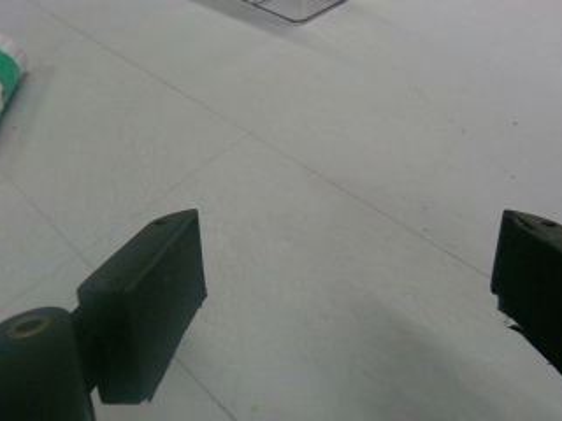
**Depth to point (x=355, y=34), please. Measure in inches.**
About 9.9 in.

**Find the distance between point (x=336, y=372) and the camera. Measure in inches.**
It's roughly 4.9 in from the lens.

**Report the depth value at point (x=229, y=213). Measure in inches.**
Roughly 6.5 in.

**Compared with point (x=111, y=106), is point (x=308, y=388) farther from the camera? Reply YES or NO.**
NO

